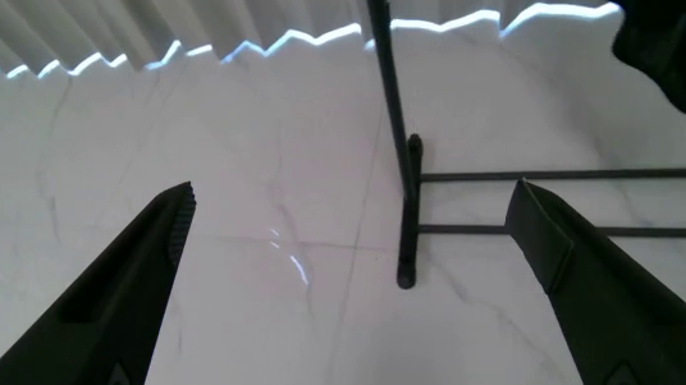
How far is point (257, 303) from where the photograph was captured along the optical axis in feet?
3.041

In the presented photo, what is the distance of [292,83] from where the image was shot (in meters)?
1.308

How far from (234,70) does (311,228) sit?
707 mm

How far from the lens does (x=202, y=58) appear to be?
4.887 ft

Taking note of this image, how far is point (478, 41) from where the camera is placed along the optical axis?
122.6cm

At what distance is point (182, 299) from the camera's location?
96.5 cm

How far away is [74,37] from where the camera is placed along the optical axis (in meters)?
1.560

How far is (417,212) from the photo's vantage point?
0.952 m

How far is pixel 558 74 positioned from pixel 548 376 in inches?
29.50

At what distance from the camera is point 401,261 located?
884 mm

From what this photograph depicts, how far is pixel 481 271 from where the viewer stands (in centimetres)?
86.5

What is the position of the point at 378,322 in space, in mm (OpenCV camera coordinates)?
(72, 269, 850)

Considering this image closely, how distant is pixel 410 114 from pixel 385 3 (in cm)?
56.1

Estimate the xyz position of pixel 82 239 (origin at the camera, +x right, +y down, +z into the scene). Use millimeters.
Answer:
(-746, 135, 1136)

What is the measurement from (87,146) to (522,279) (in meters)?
1.374

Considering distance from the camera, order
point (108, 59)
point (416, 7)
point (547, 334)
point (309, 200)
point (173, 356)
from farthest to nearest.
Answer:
point (108, 59)
point (416, 7)
point (309, 200)
point (173, 356)
point (547, 334)

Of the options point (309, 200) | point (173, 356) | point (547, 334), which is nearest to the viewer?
point (547, 334)

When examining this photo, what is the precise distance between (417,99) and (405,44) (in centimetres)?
23.2

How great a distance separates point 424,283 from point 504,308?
0.160 m

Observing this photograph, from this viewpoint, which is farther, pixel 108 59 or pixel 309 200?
pixel 108 59

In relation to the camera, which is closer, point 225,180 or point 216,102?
point 225,180

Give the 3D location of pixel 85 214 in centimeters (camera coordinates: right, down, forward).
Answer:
(-77.0, 6.5, 118.8)
